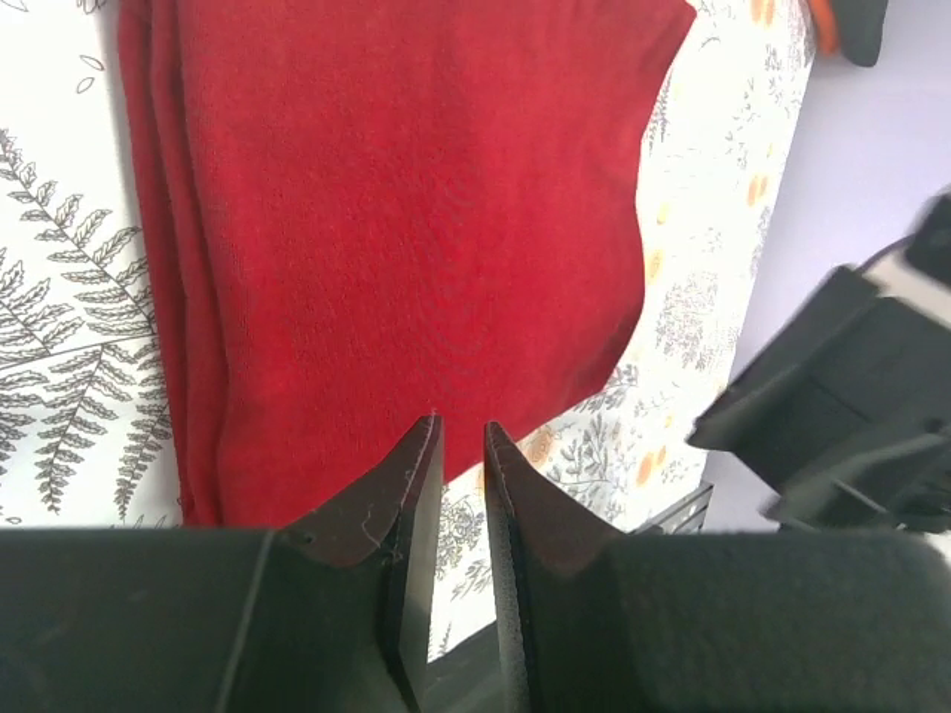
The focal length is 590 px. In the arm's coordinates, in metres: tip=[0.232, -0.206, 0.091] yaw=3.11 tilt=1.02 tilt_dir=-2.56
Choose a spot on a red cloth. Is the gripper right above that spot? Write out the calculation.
Red cloth: pixel (388, 186)
Spot straight below the gripper: (328, 385)
Error right in the picture: about 0.029 m
Error up in the picture: about 0.056 m
Picture right, in the arm's axes = (cos(yaw), sin(yaw)) = (cos(3.11), sin(3.11)) = (-1.000, 0.032)
Picture up, in the arm's axes = (-sin(yaw), cos(yaw)) = (-0.032, -1.000)
Move = error right * picture right + error up * picture up = 0.029 * (-1.000, 0.032) + 0.056 * (-0.032, -1.000) = (-0.031, -0.055) m
Target = tip + move = (0.232, -0.206) + (-0.031, -0.055) = (0.201, -0.261) m
Length of the move = sqrt((-0.031)^2 + (-0.055)^2) = 0.063 m
Lined up (within 0.02 m)? 0.063 >= 0.02, so no
